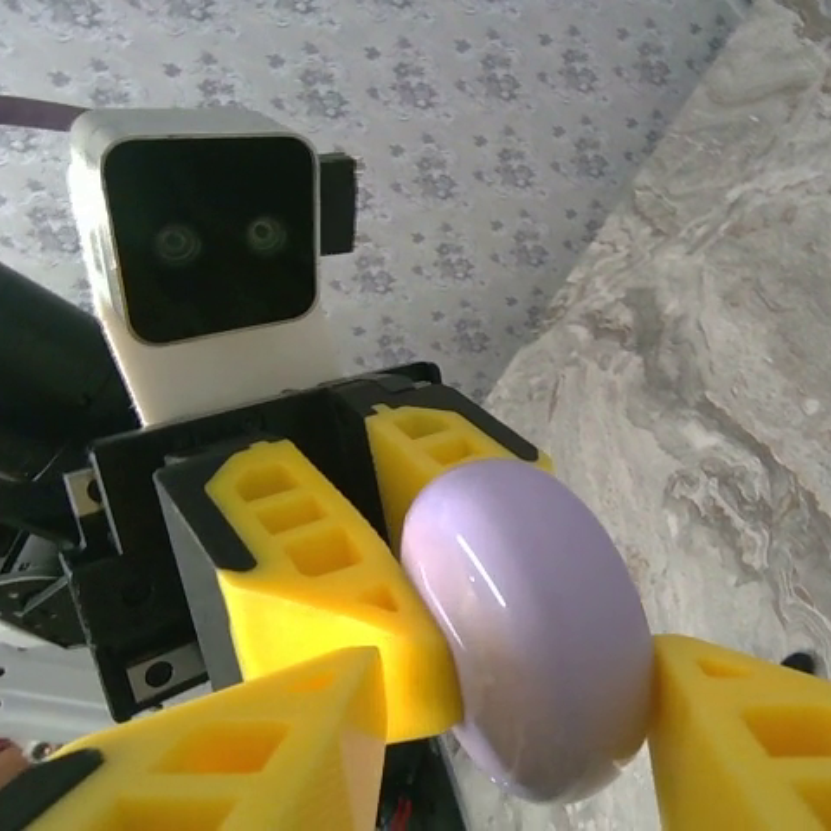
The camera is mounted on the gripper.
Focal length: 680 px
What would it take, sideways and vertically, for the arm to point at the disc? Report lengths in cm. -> About 0.2 cm right and 1.5 cm up.
